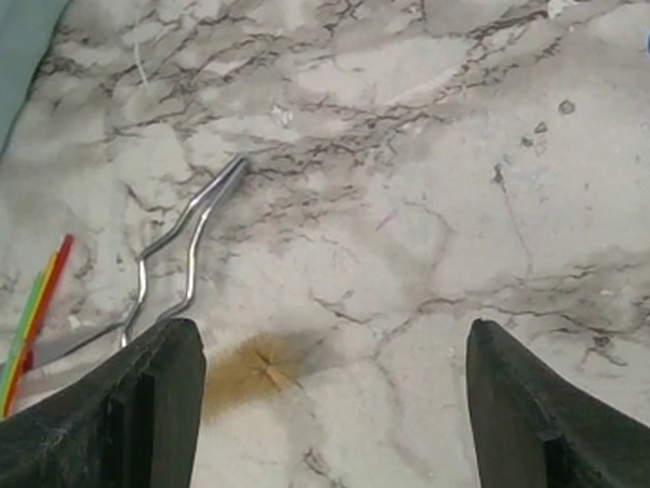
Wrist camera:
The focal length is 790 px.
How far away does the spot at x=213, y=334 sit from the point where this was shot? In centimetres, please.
Looks like 36.8 centimetres.
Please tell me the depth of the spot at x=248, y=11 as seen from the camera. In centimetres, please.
Roughly 34.3 centimetres.
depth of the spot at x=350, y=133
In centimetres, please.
32.6 centimetres.
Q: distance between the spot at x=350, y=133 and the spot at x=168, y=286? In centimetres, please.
My estimate is 11.9 centimetres.
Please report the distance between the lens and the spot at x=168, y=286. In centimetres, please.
I'd say 37.9 centimetres.
